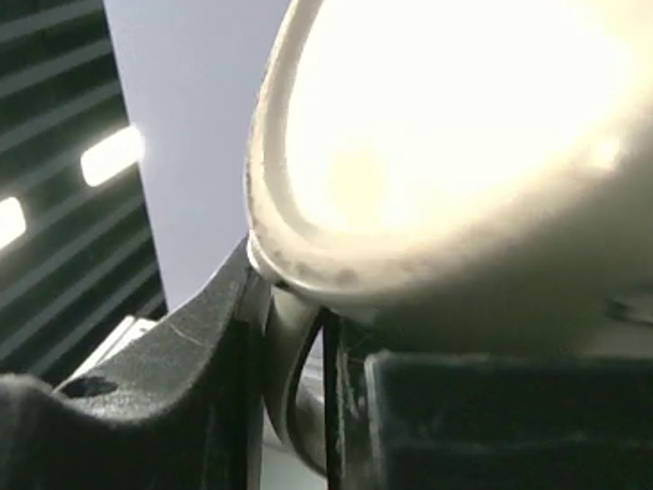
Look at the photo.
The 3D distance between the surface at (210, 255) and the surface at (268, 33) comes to 0.29 m.
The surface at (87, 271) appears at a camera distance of 2.64 m.
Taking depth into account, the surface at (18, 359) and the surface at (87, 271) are 0.38 m apart.
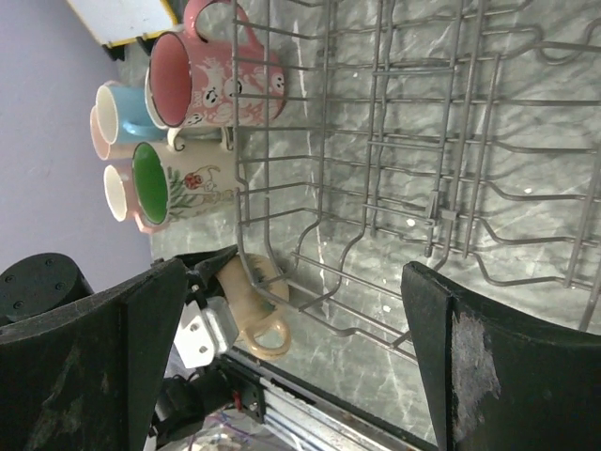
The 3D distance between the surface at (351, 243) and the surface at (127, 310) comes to 0.27 m.
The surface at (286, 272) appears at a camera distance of 0.46 m.
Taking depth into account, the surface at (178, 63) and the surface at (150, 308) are 0.34 m apart.
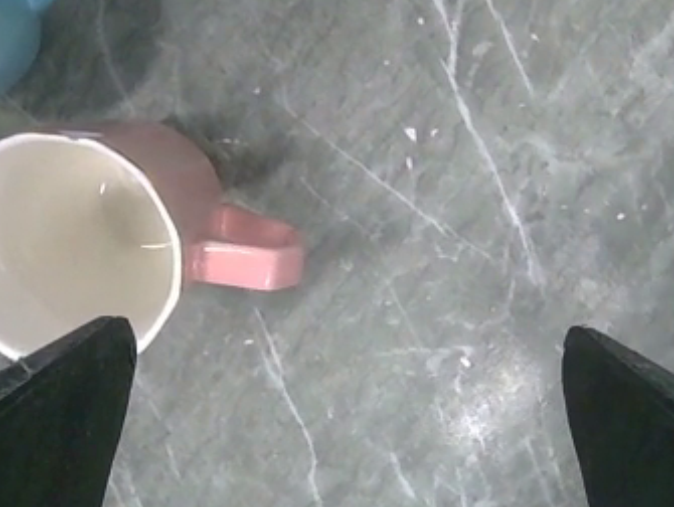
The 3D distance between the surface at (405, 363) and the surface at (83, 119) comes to 0.19 m.
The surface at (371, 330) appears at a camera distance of 0.38 m.
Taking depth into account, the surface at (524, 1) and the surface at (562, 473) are 0.23 m apart.
